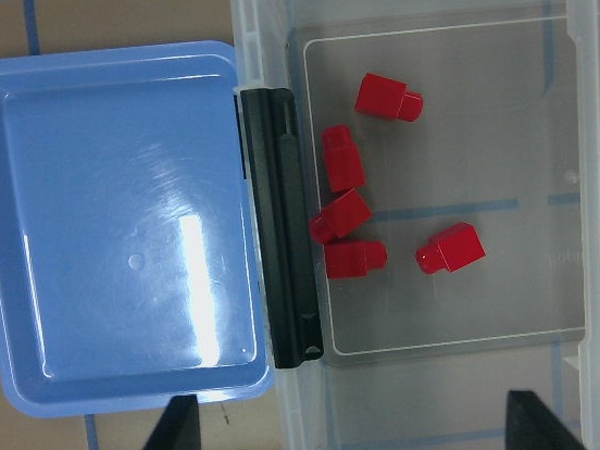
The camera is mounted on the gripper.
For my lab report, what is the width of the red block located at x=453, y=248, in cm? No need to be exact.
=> 4 cm.
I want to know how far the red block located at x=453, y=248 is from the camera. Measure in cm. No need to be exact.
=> 46 cm.
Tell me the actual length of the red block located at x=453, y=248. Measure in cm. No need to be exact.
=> 6 cm.
